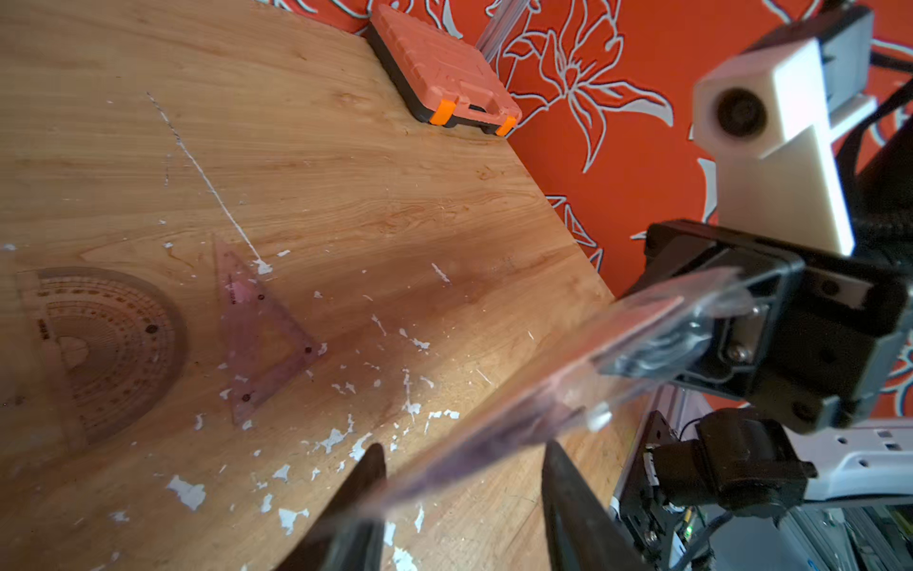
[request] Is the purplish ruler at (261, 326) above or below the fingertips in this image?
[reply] above
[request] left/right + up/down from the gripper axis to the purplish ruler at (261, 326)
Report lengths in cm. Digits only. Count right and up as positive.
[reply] [-14.4, -4.6]
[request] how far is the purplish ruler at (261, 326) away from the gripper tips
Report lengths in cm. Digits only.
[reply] 19.8
